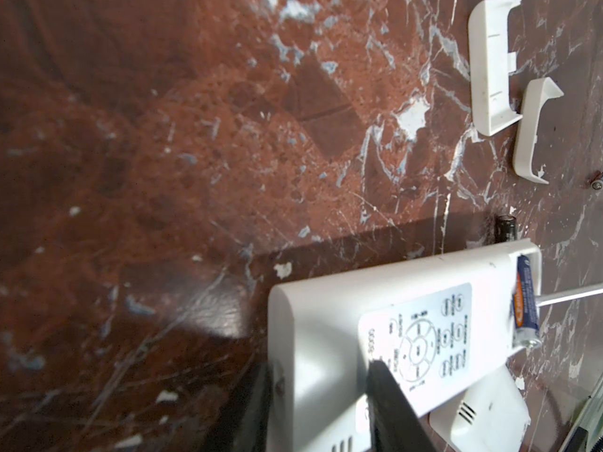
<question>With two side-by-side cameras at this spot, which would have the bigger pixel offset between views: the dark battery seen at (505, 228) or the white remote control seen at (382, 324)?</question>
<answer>The white remote control.</answer>
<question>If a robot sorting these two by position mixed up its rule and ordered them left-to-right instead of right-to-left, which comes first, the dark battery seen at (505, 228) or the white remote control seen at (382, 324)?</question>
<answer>The white remote control.</answer>
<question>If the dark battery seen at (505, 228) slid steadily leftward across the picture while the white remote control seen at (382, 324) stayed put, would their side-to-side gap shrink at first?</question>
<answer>Yes.</answer>
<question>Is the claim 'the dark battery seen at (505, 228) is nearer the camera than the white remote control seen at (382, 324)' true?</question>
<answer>No.</answer>
